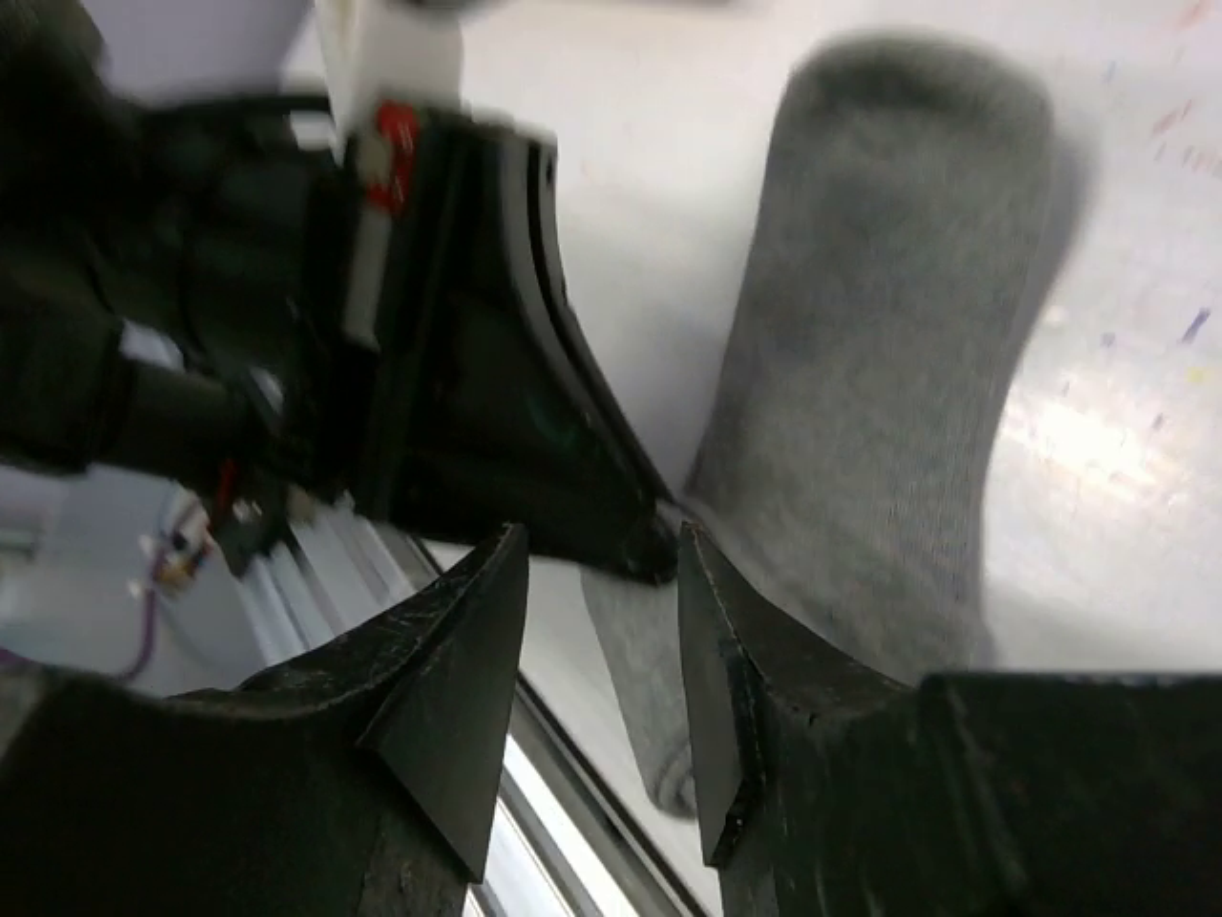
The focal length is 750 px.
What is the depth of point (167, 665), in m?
0.421
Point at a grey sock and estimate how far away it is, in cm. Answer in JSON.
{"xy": [888, 304], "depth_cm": 20.2}
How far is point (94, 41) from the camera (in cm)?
15.9
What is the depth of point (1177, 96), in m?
0.172
